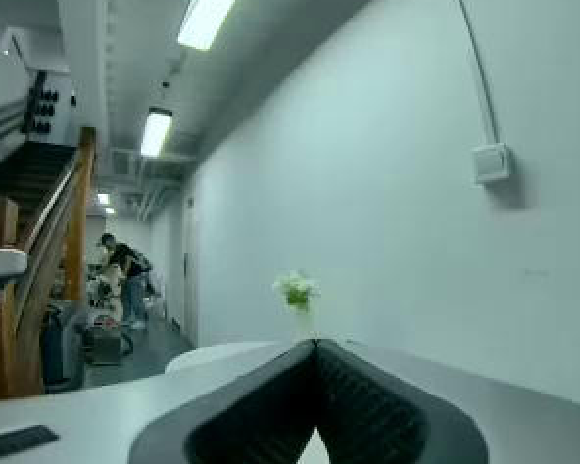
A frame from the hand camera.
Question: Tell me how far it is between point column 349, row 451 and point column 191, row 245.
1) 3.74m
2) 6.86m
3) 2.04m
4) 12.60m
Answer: 1

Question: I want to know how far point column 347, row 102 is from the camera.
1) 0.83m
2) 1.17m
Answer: 2

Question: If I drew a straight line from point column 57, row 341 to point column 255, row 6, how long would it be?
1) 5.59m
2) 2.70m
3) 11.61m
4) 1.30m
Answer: 2

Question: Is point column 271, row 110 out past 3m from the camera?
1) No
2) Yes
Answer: 1

